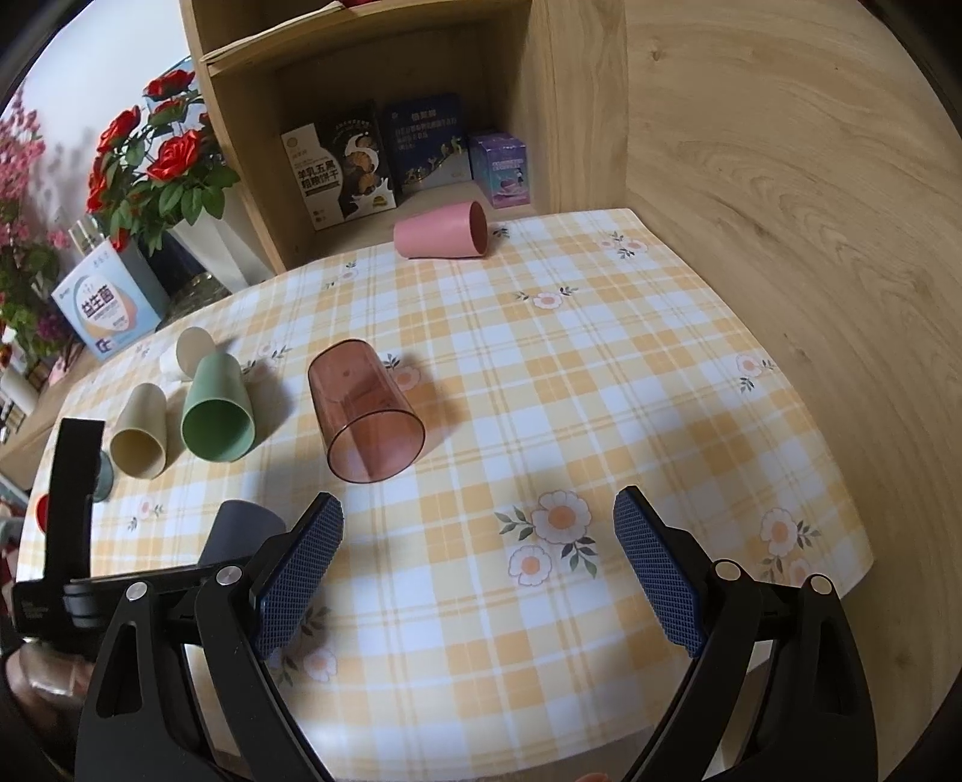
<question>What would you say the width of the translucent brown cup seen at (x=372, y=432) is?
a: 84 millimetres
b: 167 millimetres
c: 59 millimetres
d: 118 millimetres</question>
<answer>c</answer>
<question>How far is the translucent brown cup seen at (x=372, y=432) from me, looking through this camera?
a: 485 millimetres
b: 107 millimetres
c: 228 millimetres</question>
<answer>c</answer>
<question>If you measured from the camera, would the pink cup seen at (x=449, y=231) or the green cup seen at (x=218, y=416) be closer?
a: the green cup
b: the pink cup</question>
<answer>a</answer>
